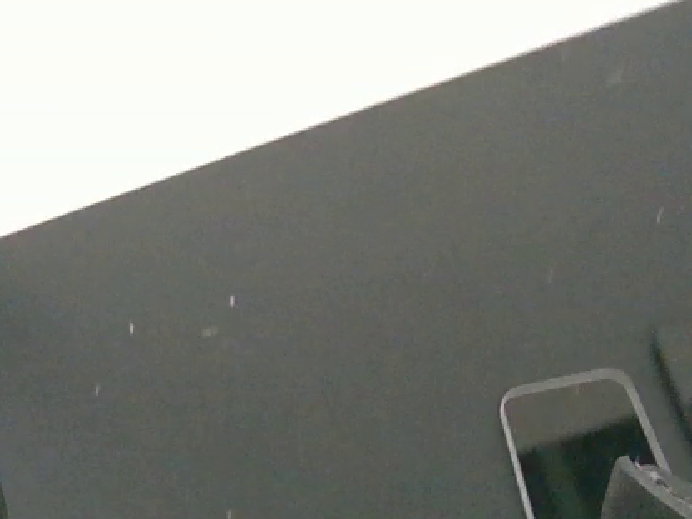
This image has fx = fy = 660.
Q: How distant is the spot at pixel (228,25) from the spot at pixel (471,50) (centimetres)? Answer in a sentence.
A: The segment joining the spot at pixel (471,50) and the spot at pixel (228,25) has a length of 22.0 centimetres.
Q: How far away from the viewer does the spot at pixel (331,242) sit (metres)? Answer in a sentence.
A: The camera is separated from the spot at pixel (331,242) by 0.513 metres.
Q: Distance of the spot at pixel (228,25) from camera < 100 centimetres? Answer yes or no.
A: Yes
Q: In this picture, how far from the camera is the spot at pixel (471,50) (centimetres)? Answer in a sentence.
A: Along the camera's viewing axis, the spot at pixel (471,50) is 60.4 centimetres out.
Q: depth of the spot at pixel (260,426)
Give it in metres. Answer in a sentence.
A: Along the camera's viewing axis, the spot at pixel (260,426) is 0.421 metres out.
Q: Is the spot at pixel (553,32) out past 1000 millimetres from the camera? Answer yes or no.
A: No
